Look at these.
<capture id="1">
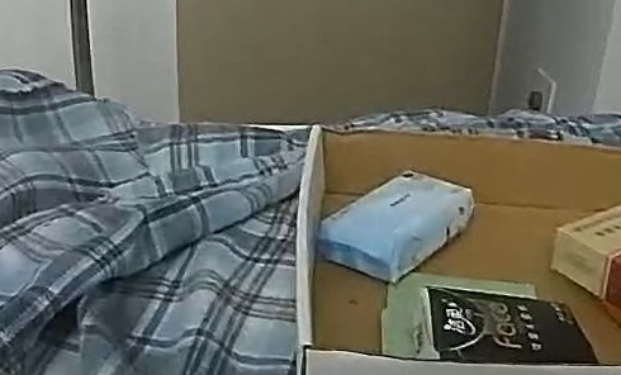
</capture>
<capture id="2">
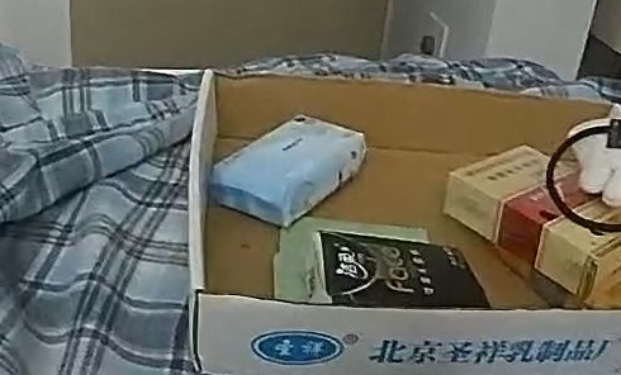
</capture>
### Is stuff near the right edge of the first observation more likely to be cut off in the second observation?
no

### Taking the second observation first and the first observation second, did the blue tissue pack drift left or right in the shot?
right

